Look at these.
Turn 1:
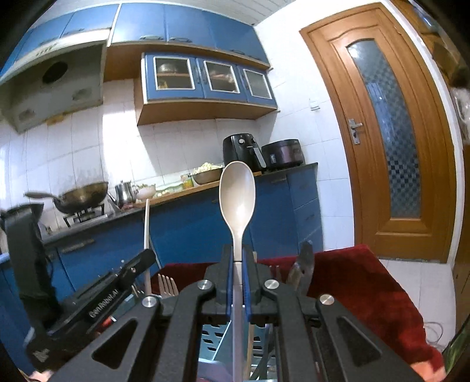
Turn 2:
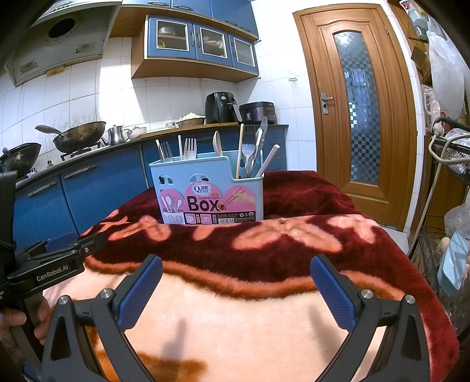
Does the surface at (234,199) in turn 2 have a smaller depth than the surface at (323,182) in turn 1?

Yes

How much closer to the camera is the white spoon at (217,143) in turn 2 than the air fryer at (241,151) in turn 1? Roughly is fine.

82 centimetres

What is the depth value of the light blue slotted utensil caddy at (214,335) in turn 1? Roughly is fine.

16 centimetres

